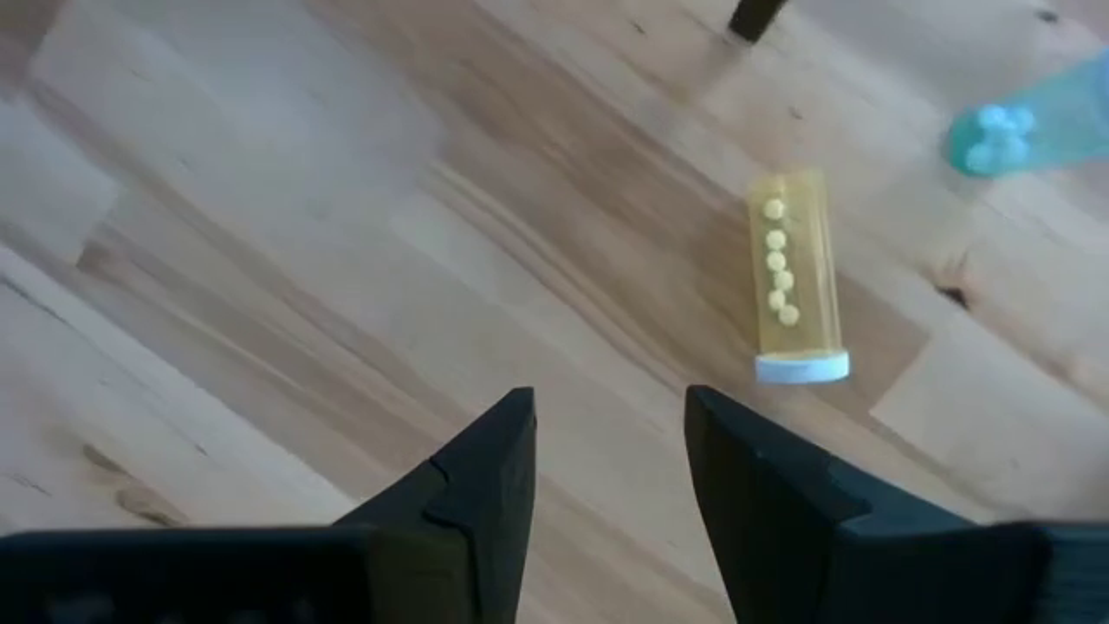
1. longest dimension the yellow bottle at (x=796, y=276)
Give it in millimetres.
68
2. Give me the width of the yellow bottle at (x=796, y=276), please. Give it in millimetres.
26
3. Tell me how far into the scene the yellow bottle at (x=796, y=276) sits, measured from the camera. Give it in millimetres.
186
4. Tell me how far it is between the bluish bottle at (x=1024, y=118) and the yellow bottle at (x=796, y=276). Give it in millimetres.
80
